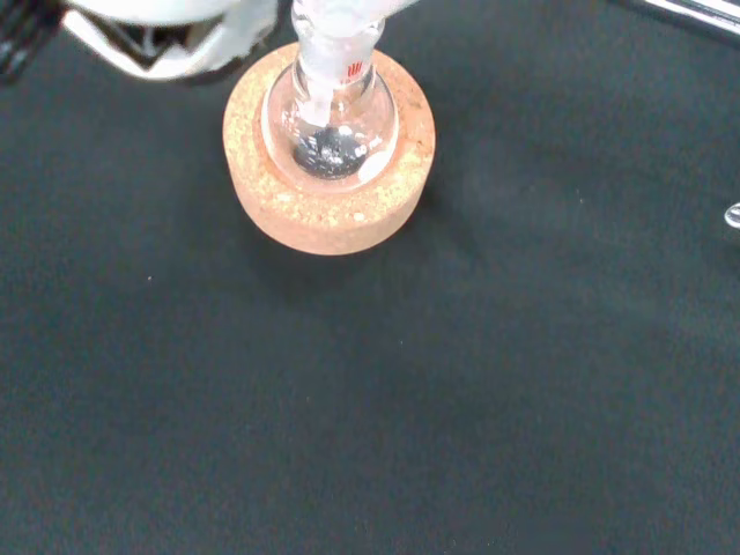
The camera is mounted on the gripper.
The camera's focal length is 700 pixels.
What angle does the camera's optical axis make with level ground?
approximately 71°
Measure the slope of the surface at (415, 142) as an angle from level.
approximately 12°
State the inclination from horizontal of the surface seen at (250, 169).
approximately 19°
